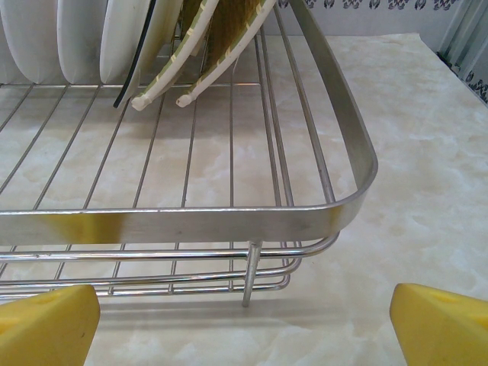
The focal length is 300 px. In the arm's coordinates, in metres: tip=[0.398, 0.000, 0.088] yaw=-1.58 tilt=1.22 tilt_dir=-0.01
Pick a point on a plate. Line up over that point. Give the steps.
Plate: at (78, 40)
Going straight down, the gripper lands at: (246, 363)
Offset right in the picture ~ -0.122 m
Offset up in the picture ~ 0.191 m
Picture right, in the arm's axes = (cos(yaw), sin(yaw)) = (cos(-1.58), sin(-1.58)) = (-0.009, -1.000)
Picture up, in the arm's axes = (-sin(yaw), cos(yaw)) = (1.000, -0.009)
Move = offset right * picture right + offset up * picture up = -0.122 * (-0.009, -1.000) + 0.191 * (1.000, -0.009) = (0.192, 0.120) m
New position = tip + move = (0.398, 0.000) + (0.192, 0.120) = (0.590, 0.120) m
Distance to move = sqrt(0.192**2 + 0.120**2) = 0.226 m
Lined up already (within 0.02 m)? 0.226 >= 0.02, so no
